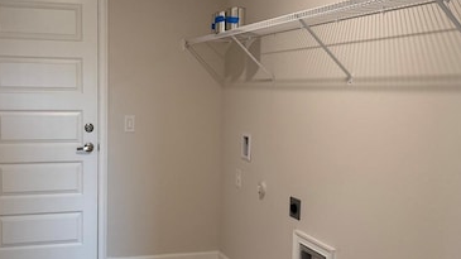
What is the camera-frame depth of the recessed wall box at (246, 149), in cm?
362.9
